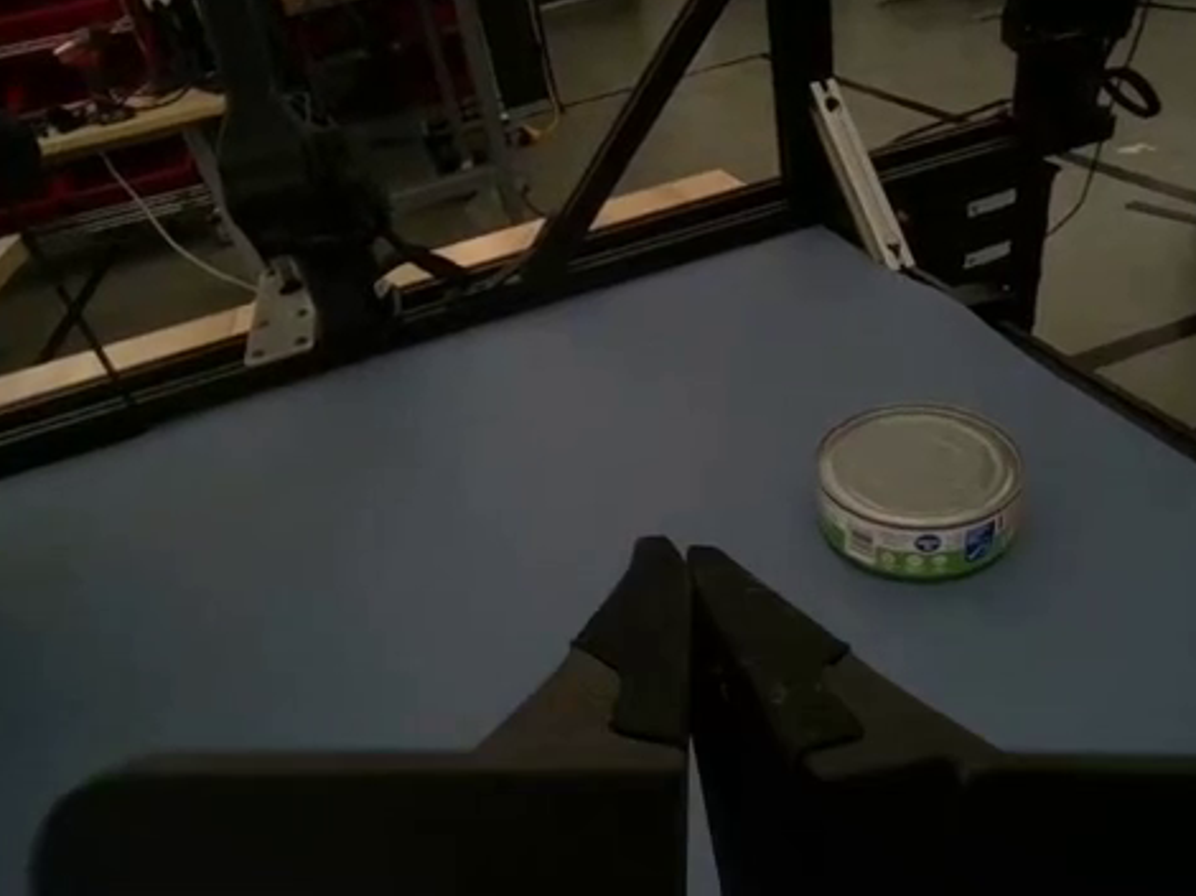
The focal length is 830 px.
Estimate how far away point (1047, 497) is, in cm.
36.8
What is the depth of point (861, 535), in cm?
34.0
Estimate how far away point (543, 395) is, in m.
0.52
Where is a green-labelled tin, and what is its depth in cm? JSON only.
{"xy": [919, 474], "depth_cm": 34.6}
